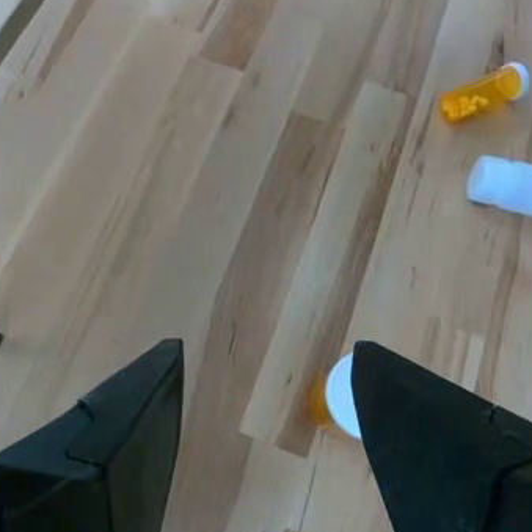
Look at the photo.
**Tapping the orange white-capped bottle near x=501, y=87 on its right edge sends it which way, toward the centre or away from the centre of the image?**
toward the centre

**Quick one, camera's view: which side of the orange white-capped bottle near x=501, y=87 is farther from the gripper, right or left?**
right

